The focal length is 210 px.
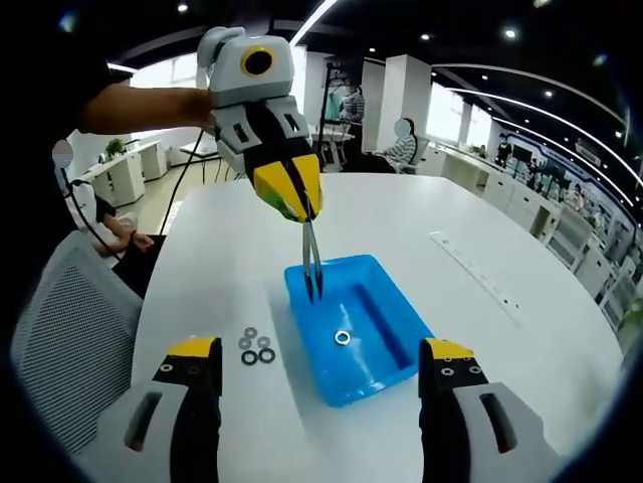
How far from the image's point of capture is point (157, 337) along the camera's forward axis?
7.58 inches

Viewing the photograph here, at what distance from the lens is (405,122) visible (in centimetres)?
192.3

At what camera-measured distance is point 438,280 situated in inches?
12.97

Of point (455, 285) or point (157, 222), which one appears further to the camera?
point (157, 222)

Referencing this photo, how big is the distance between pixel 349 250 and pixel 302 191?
0.25m

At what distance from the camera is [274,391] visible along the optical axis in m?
0.17

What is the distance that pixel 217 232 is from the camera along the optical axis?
39.3 centimetres

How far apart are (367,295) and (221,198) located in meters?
0.46

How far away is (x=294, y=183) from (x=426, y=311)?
0.26 metres

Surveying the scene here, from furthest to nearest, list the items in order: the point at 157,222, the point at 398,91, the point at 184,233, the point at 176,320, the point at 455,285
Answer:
1. the point at 398,91
2. the point at 157,222
3. the point at 184,233
4. the point at 455,285
5. the point at 176,320

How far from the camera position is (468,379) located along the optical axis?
5.9cm

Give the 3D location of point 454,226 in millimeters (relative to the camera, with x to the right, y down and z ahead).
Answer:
(362, -52, 504)

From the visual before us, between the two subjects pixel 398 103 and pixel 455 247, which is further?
pixel 398 103

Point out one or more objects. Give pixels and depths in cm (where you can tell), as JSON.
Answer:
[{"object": "desk", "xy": [230, 272], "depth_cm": 30.9}, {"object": "tweezers", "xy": [307, 248]}]

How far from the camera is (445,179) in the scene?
3.133 feet

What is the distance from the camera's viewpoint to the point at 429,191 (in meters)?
0.73

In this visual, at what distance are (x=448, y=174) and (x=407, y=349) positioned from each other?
3.17 metres

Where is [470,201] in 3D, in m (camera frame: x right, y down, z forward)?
(0.619, -0.185, 0.721)
